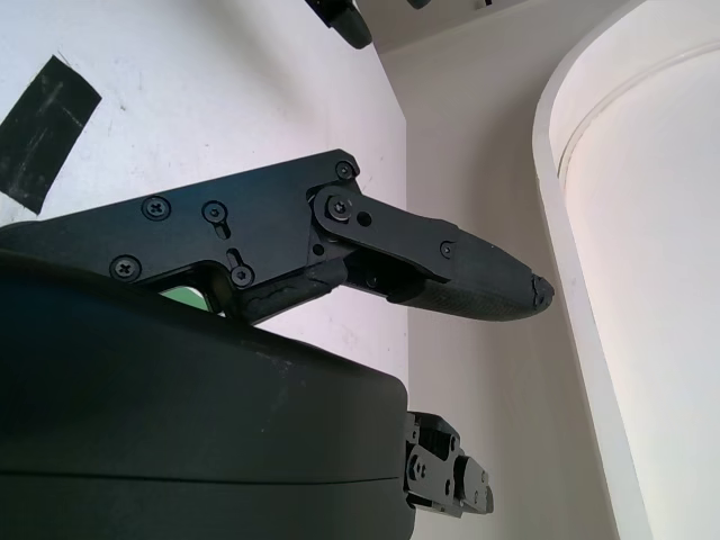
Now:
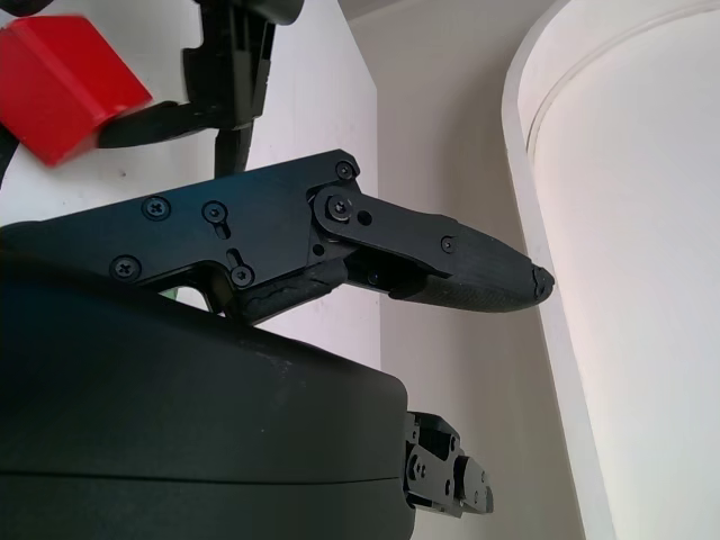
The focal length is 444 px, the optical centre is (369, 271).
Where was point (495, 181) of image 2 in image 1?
[526, 210]
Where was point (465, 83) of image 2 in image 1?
[494, 113]
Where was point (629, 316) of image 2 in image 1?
[669, 353]
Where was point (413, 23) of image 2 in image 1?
[443, 55]
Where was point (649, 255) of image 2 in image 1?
[690, 289]
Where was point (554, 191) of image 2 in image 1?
[586, 221]
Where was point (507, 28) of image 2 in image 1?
[538, 60]
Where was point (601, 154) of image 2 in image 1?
[636, 185]
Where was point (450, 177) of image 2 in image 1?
[479, 205]
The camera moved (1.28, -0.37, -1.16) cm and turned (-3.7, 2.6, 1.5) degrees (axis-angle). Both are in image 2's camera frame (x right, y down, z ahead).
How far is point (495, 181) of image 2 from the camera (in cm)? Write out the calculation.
Match in image 1: (526, 210)
Lens distortion: small
Without the rotation = (526, 210) rotated by (3.7, -2.6, -1.5) degrees = (503, 178)
Disparity in x = 503 - 495 = 8 px, too small to triangulate
Estimated depth ~ 90.5 cm
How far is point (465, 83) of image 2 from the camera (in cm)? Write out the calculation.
Match in image 1: (494, 113)
Lens distortion: small
Without the rotation = (494, 113) rotated by (3.7, -2.6, -1.5) degrees = (471, 79)
Disparity in x = 471 - 465 = 6 px, too small to triangulate
Estimated depth ~ 102.6 cm
